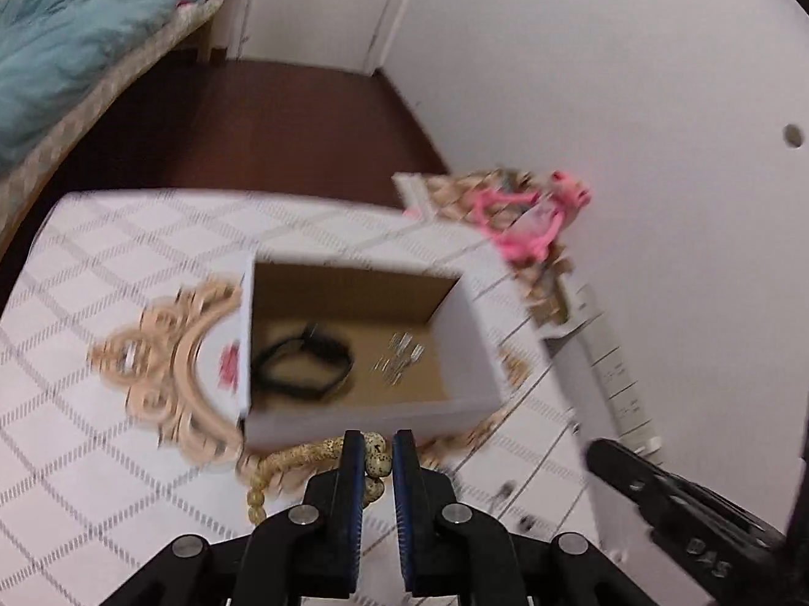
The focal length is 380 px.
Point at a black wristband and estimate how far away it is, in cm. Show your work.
Location: (312, 342)
Endpoints: (265, 390), (346, 344)
Apparent size = √((346 − 265)² + (390 − 344)²) = 93 px
True size ≈ 7.1 cm
Depth = focal length × true size ÷ apparent size = 380 × 7.1 ÷ 93 = 29.0 cm
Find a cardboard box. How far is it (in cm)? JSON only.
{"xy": [452, 389], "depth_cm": 32.6}
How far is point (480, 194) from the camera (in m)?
0.912
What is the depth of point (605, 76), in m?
0.618
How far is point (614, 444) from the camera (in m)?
0.163
